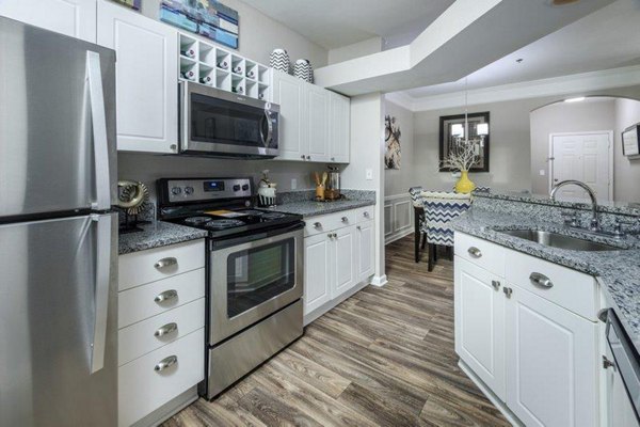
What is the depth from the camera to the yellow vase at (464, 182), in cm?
386.1
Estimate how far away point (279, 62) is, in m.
2.557
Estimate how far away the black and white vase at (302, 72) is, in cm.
275.6
